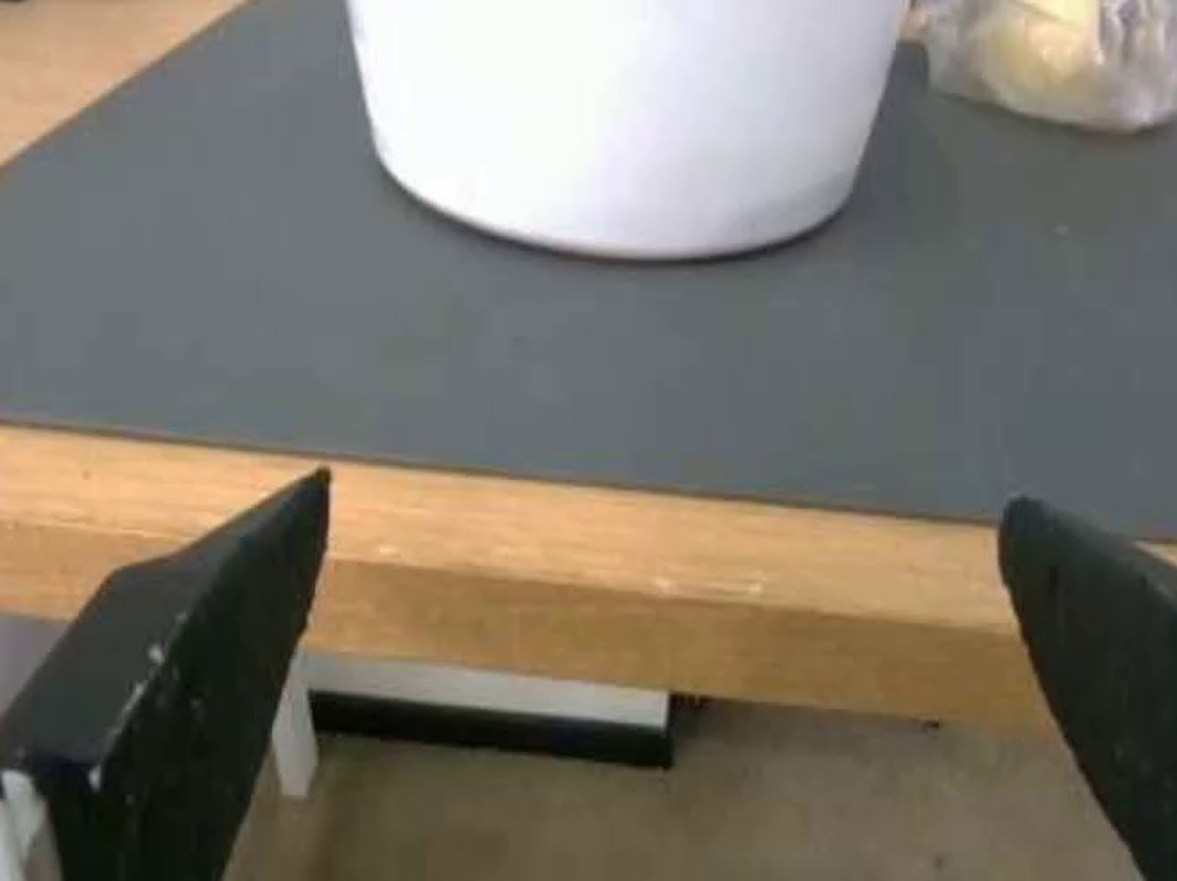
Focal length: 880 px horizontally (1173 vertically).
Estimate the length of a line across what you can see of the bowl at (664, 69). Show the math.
True span ≈ 17.4 cm
Edges: (359, 69), (889, 69)
Span in pixels = 889 − 359 = 530 px
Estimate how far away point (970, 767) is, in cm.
122.1
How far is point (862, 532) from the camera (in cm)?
19.6
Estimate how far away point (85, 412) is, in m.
0.201
